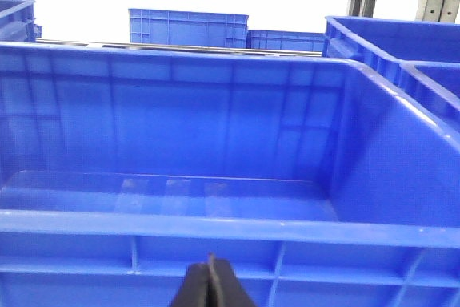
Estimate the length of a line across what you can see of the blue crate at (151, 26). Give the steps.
Physical size ≈ 35.0 cm
Opposite edges: (129, 25), (246, 32)
Size in pixels = sqrt((246 - 129)^2 + (32 - 25)^2) = 117 px
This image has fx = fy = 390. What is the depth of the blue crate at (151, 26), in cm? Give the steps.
Distance from the camera = focal length * physical size / size in pixels = 390 * 35.0 / 117 = 116.7 cm
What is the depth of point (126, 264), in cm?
17.7
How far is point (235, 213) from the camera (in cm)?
43.7
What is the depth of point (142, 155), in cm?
48.0
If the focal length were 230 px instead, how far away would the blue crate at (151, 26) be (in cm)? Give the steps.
Distance from the camera = focal length * physical size / size in pixels = 230 * 35.0 / 117 = 68.8 cm
